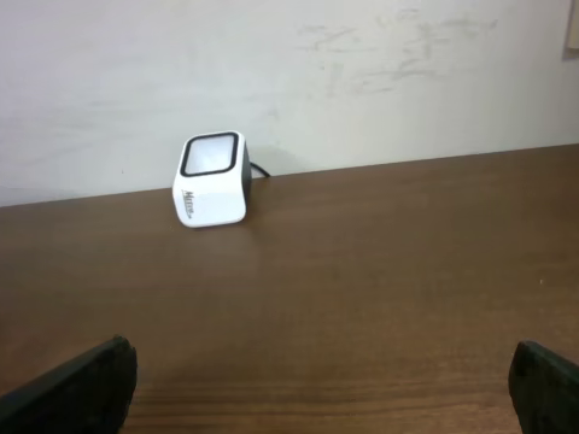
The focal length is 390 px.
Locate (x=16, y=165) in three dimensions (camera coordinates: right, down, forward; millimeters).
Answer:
(-444, -84, 673)

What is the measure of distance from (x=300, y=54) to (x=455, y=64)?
8.65 inches

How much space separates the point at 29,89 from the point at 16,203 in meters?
0.209

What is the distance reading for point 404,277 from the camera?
372mm

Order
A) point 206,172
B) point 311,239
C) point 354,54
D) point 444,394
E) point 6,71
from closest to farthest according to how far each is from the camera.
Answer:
point 444,394
point 311,239
point 206,172
point 354,54
point 6,71

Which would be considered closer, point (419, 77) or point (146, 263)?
point (146, 263)

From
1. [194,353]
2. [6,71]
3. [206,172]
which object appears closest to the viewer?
[194,353]

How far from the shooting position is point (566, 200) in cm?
44.0

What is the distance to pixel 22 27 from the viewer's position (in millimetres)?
567

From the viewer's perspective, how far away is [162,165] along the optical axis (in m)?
0.653

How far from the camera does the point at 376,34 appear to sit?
52.7 cm

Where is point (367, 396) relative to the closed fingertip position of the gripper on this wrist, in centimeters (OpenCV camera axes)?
(4.8, 9.2, 17.7)

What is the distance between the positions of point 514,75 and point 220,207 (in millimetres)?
454

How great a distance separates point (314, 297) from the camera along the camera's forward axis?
1.222 ft

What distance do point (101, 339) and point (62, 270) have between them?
163 mm

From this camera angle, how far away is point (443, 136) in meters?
0.590

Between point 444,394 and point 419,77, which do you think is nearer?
point 444,394

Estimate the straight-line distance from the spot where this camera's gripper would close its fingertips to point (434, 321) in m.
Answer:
0.257

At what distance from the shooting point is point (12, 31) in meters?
0.572

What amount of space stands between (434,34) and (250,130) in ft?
0.982

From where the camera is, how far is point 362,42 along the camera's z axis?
1.754 feet

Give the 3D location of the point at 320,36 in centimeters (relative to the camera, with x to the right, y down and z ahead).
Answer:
(4.4, -24.9, 53.7)

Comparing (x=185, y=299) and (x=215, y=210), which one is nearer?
(x=185, y=299)

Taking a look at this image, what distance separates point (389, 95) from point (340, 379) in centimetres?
42.4

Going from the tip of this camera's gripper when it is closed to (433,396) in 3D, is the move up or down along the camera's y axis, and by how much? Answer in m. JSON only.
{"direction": "down", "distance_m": 0.089}

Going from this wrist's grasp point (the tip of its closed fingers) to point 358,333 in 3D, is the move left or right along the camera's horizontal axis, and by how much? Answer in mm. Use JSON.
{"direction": "right", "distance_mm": 51}

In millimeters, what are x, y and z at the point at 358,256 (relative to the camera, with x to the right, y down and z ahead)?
(75, 42, 416)
